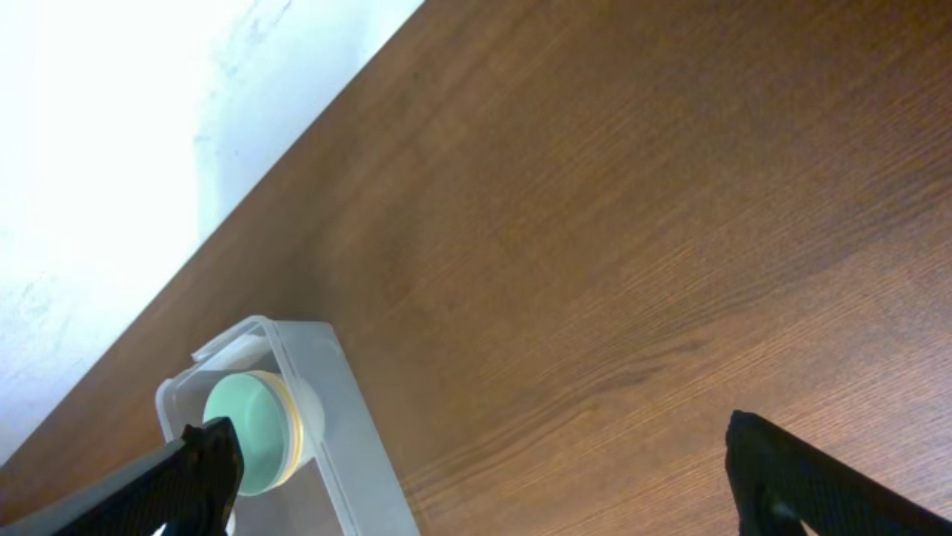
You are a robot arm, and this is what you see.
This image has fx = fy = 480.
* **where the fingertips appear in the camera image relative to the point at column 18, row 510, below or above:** above
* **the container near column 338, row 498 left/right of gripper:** left
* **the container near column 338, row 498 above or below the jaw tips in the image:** below
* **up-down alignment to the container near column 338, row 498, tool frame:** down by 0.28 m
